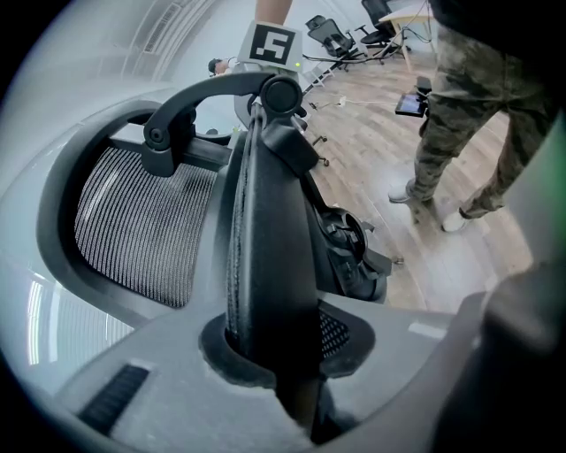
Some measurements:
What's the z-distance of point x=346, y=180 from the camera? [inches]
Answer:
44.4 in
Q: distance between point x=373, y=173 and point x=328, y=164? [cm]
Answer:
51.9 cm
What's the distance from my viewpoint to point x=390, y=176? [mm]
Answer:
833 mm
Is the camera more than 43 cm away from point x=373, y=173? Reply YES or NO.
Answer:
YES
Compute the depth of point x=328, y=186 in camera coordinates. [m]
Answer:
1.269 m
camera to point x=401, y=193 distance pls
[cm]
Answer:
75.3 cm
